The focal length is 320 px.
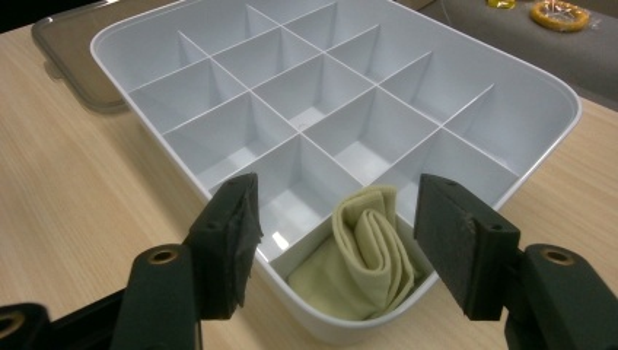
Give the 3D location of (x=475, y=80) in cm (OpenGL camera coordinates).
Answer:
(13.9, 7.8, -26.2)

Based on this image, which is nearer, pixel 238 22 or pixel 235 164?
pixel 235 164

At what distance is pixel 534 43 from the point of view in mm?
1560

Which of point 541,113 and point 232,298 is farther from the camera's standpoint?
point 541,113

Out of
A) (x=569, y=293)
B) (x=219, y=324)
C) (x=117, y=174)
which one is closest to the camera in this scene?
(x=569, y=293)

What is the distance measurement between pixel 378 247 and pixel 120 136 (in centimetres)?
26.2

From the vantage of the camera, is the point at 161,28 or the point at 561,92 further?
the point at 161,28

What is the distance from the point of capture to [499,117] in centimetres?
25.9

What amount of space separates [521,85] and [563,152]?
10.0cm

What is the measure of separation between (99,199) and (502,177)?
301 millimetres

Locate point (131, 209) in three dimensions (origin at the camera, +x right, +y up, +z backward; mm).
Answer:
(-140, -27, -249)

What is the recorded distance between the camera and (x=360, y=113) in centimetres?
26.0

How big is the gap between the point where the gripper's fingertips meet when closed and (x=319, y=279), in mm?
88

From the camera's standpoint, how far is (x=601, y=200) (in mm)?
257

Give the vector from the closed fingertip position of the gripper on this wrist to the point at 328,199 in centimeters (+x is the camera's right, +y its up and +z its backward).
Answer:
(0.7, -1.2, -12.8)

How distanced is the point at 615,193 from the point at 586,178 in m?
0.022

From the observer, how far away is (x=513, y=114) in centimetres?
24.9

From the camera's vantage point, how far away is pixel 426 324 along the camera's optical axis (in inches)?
7.93

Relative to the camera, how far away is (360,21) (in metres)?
0.323

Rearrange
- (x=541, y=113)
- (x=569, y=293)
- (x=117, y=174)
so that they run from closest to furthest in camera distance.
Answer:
(x=569, y=293) → (x=541, y=113) → (x=117, y=174)

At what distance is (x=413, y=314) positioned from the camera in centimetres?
20.5

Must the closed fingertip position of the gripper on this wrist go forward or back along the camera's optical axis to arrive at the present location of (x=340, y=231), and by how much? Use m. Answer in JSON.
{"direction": "forward", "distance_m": 0.053}

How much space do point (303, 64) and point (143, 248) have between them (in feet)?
0.632

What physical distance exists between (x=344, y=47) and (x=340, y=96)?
1.94 inches

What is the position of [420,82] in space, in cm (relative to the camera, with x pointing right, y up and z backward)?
(10.6, 8.7, -29.9)

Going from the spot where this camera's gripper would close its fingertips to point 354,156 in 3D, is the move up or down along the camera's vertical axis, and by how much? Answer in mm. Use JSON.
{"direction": "up", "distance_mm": 22}

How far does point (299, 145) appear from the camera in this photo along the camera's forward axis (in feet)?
0.742
